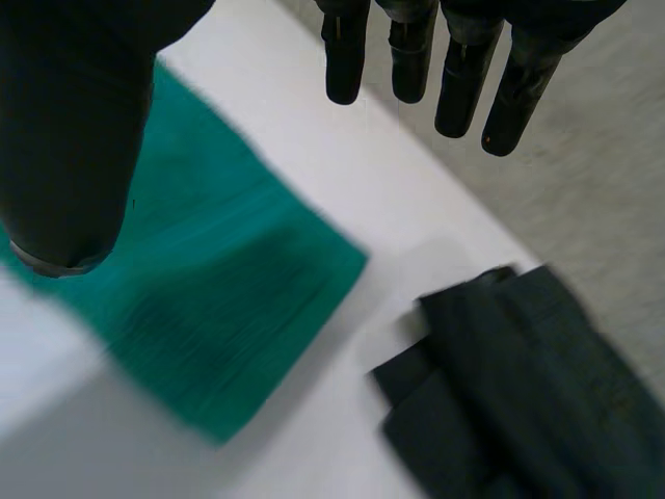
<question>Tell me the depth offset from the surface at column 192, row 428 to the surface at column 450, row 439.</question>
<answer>About 52 mm</answer>
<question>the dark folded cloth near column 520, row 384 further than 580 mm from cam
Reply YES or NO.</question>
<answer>NO</answer>
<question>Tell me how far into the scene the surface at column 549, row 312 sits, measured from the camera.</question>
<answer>About 325 mm</answer>
